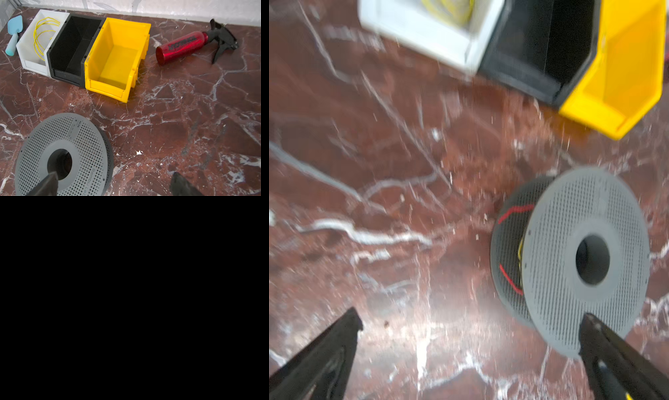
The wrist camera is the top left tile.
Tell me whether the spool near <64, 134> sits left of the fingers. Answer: yes
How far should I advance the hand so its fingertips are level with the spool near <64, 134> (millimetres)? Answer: 148 millimetres
